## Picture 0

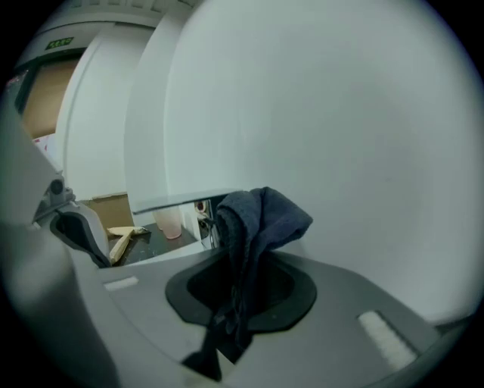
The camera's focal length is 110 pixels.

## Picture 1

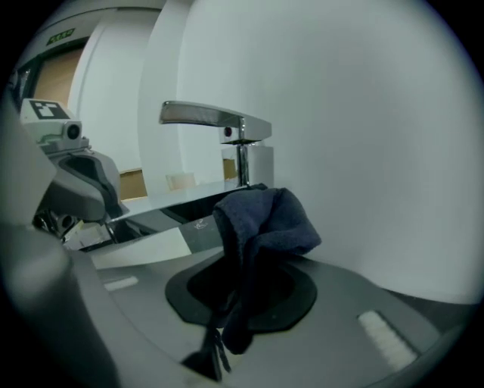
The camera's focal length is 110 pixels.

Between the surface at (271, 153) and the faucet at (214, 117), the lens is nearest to the faucet at (214, 117).
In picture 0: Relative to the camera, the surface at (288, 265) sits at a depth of 6 cm.
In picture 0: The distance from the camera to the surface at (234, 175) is 19 cm.
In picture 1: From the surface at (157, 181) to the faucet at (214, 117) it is 56 cm.
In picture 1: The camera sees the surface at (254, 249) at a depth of 8 cm.
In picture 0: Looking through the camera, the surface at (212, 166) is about 23 cm away.
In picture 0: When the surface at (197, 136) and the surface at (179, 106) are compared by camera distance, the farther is the surface at (179, 106).
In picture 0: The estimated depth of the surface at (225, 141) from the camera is 19 cm.
